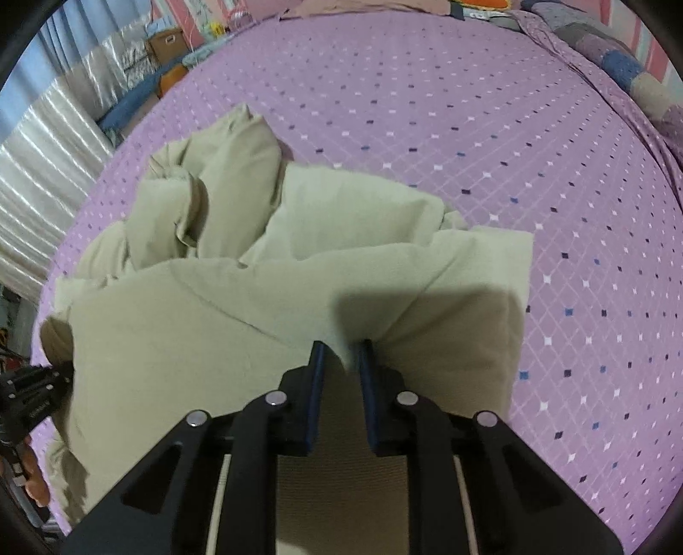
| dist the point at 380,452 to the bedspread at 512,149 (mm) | 314 |
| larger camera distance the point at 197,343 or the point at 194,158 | point at 194,158 |
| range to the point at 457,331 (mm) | 117 |
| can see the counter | no |
